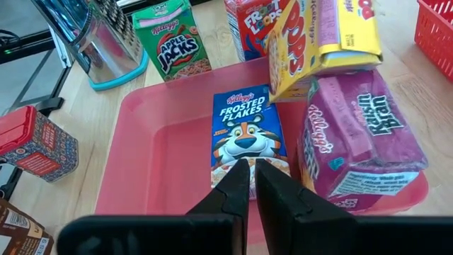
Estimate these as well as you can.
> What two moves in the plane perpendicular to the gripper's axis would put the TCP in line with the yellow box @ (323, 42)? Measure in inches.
1.8 inches right, 2.2 inches up
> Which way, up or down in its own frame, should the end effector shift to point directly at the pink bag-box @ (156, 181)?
Down
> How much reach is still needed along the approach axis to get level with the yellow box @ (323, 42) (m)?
Approximately 0.046 metres
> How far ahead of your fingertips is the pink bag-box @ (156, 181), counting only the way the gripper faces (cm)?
Approximately 13.7 centimetres
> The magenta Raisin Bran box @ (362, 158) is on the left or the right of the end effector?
Right
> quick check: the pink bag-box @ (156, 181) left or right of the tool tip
Left
